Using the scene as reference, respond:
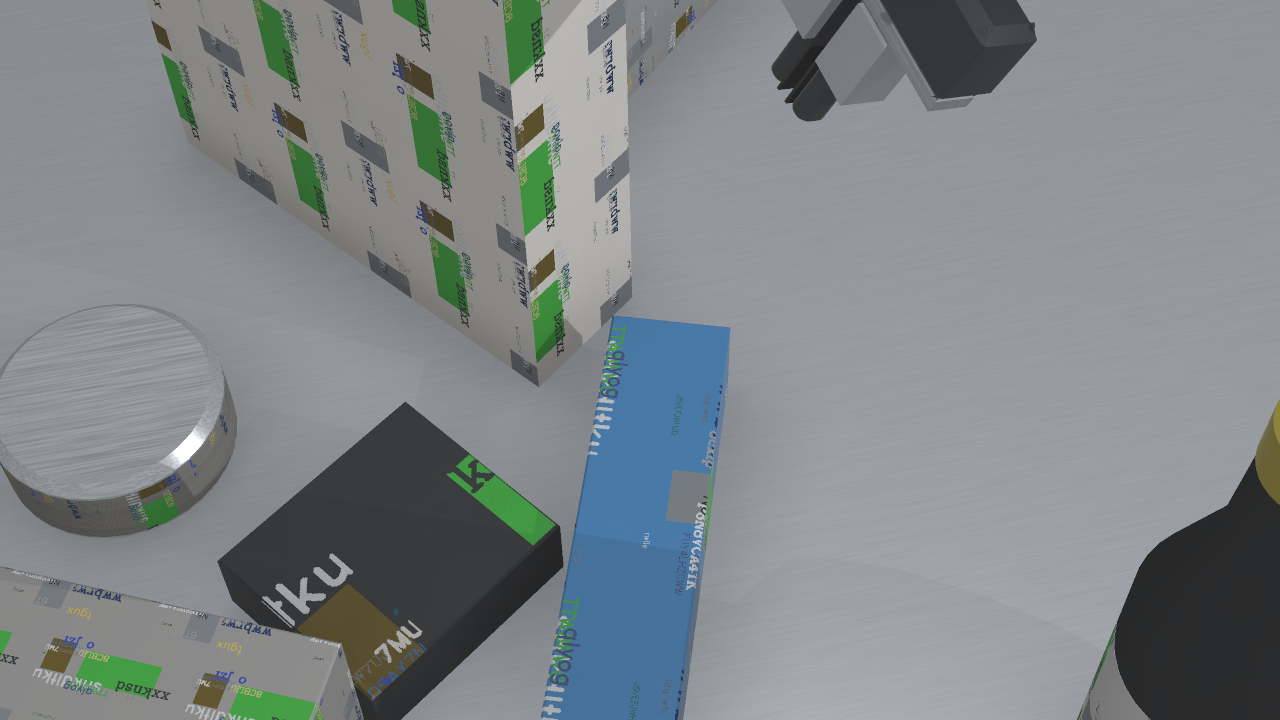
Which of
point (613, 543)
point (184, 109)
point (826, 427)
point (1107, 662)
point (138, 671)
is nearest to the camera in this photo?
point (1107, 662)

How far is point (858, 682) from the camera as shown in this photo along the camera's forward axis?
0.669 meters

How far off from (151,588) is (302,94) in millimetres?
185

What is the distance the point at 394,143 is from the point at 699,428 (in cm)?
14.7

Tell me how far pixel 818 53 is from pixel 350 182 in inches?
7.13

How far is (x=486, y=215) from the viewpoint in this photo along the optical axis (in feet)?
2.212

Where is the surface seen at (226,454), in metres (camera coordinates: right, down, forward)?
(-0.151, 0.035, 0.714)

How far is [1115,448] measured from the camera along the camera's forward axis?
0.723m

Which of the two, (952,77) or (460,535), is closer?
(952,77)

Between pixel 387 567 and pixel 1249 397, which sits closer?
pixel 387 567

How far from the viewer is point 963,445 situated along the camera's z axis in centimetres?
72.4

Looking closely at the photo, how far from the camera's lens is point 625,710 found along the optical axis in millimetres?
623

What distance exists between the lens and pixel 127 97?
830 millimetres

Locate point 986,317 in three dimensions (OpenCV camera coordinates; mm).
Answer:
(135, -17, 758)

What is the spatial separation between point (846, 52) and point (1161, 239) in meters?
0.187

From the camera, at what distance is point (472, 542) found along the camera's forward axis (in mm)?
668

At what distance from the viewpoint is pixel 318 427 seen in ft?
2.402
